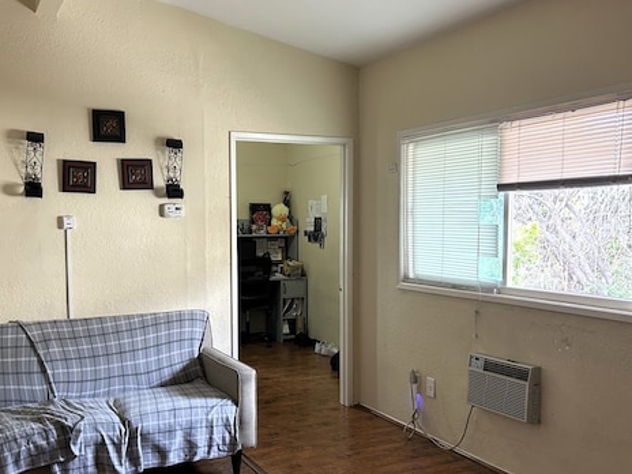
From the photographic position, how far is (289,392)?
4828mm

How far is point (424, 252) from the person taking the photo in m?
3.98

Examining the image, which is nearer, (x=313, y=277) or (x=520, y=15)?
(x=520, y=15)

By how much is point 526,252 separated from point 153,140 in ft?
7.43

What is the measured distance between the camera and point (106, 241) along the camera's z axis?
3657 mm

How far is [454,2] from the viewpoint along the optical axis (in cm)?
329

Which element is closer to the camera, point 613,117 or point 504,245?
point 613,117

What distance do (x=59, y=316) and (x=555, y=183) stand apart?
2791 millimetres

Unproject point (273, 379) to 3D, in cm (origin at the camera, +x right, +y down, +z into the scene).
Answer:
(-37, 122, 523)

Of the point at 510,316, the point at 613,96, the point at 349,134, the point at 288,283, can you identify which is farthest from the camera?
the point at 288,283

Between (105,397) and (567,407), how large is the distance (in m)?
2.39

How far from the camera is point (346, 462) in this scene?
3.47 meters

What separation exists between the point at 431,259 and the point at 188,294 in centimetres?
156

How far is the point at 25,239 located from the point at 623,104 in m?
3.10

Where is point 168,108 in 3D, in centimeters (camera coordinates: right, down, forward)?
(-92, -80, 384)

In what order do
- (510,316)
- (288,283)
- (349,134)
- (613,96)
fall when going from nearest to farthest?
(613,96) < (510,316) < (349,134) < (288,283)

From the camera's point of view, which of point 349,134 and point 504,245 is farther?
point 349,134

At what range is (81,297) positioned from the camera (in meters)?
3.58

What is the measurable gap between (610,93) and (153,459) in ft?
8.87

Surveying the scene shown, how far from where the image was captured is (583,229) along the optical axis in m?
3.02

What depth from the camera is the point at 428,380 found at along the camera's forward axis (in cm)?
388

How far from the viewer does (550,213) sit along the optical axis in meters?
3.19

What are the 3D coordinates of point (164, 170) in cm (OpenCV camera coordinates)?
(-95, -41, 383)
